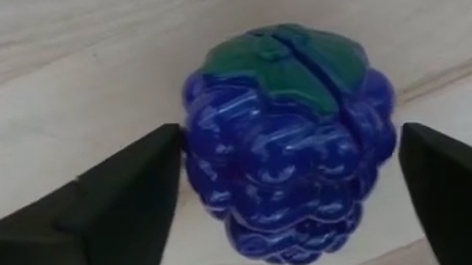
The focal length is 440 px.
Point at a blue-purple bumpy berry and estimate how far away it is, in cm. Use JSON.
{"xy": [290, 162], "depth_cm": 8.0}
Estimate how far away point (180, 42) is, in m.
0.12
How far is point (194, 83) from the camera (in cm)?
9.0
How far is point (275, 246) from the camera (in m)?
0.09
